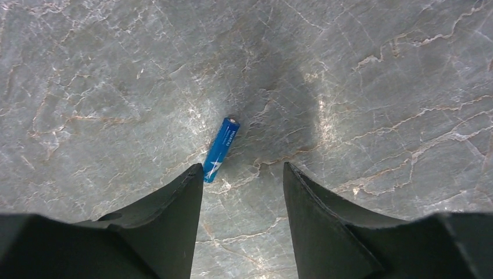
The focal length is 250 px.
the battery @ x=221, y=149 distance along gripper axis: 1 cm
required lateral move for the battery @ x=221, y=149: left
